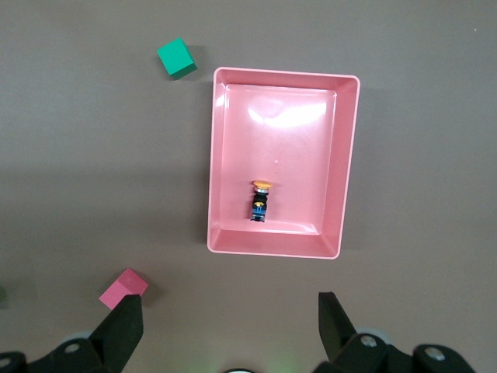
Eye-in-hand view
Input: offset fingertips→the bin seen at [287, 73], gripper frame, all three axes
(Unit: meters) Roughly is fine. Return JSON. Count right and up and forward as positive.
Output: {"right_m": 0.08, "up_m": 0.21, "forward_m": 0.35}
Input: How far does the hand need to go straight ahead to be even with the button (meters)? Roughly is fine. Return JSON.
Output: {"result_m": 0.43}
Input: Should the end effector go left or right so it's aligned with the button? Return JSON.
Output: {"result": "right"}
